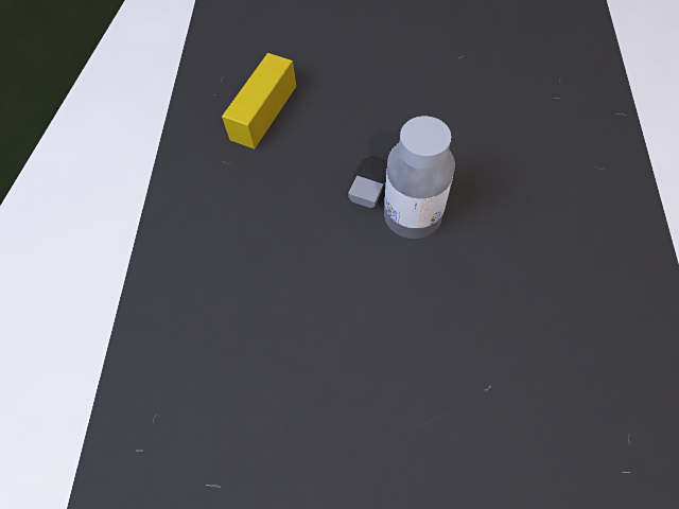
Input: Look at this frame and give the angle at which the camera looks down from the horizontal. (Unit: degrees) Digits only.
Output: 63
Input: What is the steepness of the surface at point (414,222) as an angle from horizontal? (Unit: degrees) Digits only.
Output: 90
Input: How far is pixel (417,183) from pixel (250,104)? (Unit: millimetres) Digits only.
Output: 159
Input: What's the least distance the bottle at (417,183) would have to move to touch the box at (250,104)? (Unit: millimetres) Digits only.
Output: 116
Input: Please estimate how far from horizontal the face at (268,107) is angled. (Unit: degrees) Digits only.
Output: 90
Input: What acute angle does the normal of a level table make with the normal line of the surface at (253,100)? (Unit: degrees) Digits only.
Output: 0
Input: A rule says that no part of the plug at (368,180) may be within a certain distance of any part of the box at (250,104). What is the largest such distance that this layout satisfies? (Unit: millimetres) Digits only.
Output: 87
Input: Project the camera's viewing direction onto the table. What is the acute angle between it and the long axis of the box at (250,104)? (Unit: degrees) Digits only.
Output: 29
